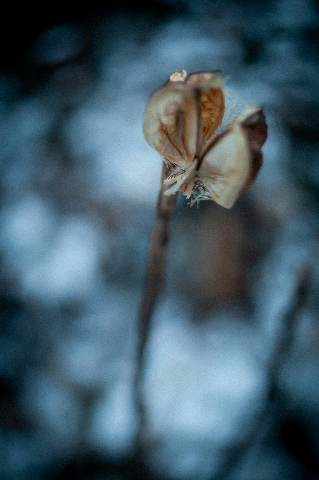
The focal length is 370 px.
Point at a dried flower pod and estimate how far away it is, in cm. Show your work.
Location: (204, 138)
Opposite edges: (167, 81), (240, 194)
Apparent size = sqrt((240 - 167)^2 + (194 - 81)^2) = 135 px
Real size: about 2.2 cm
Distance = focal length * real size / apparent size = 370 * 2.2 / 135 = 6.0 cm
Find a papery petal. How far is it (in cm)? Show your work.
Location: (234, 158)
Opposite edges: (214, 199), (259, 109)
Apparent size = sqrt((259 - 214)^2 + (199 - 109)^2) = 101 px
Real size: about 1.6 cm
Distance = focal length * real size / apparent size = 370 * 1.6 / 101 = 5.9 cm
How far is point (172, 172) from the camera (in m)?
0.069
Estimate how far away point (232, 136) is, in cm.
5.7
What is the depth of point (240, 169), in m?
0.057
